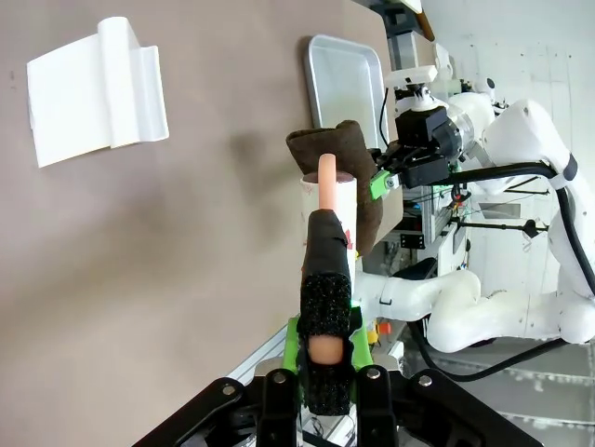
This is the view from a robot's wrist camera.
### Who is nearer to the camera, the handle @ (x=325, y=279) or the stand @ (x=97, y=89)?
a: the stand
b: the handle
b

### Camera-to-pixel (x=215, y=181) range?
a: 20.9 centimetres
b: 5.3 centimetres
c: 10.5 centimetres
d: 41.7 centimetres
d

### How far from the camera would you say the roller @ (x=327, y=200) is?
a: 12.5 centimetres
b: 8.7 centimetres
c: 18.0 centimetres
c

